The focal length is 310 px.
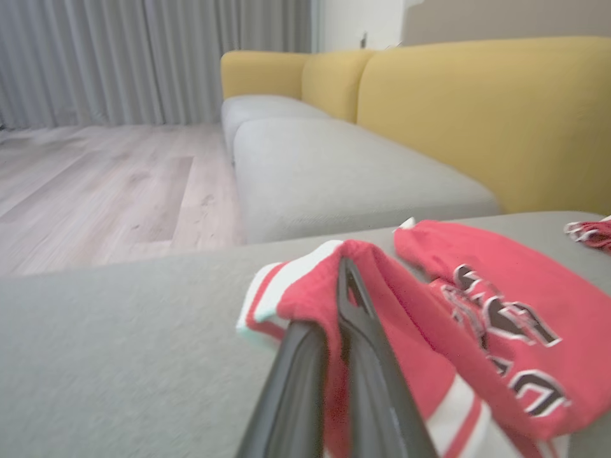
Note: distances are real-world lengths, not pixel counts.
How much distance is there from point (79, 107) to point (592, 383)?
405.0 centimetres

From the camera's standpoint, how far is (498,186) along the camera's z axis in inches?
29.52

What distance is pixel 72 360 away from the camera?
9.57 inches

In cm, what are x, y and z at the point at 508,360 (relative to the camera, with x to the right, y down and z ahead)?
(13.7, 8.9, 19.2)

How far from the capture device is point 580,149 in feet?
1.964

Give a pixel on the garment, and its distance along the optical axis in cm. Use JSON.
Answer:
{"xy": [499, 317], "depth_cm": 21.6}

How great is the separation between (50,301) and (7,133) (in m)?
3.683

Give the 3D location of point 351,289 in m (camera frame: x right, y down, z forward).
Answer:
(0.014, 0.018, 0.092)

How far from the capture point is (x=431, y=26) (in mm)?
1386

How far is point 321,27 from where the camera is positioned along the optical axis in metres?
3.041

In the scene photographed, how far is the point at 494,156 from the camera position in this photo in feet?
2.488

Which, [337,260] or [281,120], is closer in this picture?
[337,260]

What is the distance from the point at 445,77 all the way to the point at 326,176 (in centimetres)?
56.2

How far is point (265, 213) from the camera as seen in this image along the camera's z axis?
64.5cm

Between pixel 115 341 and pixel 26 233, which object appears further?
pixel 26 233

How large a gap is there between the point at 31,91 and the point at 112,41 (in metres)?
0.897

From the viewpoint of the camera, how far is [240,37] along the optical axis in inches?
128.25
